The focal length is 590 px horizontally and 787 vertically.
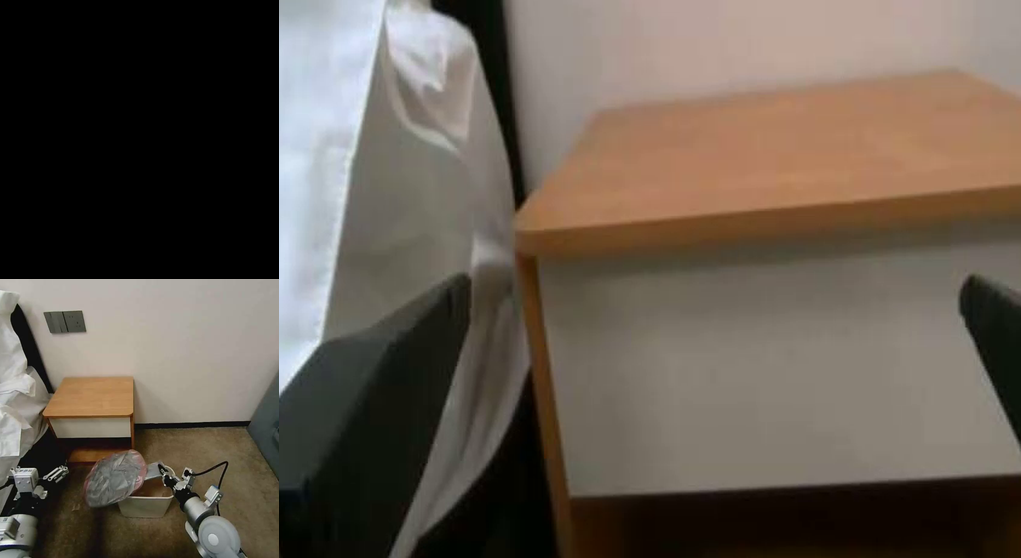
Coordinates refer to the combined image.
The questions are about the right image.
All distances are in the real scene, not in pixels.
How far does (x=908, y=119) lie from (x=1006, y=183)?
0.16 meters

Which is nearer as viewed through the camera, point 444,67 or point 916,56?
point 444,67

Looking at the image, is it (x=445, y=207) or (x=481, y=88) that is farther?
(x=481, y=88)

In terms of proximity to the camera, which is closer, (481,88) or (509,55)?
(481,88)

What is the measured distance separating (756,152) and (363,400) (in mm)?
390

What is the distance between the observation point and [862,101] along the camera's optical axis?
1.829ft

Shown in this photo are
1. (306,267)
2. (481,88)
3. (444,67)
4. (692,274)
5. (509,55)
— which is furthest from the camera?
(509,55)

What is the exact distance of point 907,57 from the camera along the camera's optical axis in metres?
0.65

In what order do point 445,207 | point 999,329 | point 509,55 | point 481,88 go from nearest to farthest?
point 999,329 < point 445,207 < point 481,88 < point 509,55

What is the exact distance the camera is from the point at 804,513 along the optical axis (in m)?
0.71

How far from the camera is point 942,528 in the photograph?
661mm

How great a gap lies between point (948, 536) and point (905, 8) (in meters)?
0.44

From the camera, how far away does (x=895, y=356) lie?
15.06 inches

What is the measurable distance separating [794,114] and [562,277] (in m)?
0.27

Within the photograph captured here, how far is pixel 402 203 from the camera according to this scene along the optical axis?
0.696ft

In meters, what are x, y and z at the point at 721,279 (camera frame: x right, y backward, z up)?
(0.046, -0.379, 0.000)

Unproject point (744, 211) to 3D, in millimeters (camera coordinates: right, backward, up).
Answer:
(56, -348, 30)

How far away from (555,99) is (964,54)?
46.1 centimetres

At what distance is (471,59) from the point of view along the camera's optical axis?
0.49m

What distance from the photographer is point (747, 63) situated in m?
0.67

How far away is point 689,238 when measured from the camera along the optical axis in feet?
1.17

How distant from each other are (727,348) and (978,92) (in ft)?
1.04

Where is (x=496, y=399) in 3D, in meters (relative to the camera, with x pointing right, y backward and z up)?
(-0.126, -0.490, -0.074)
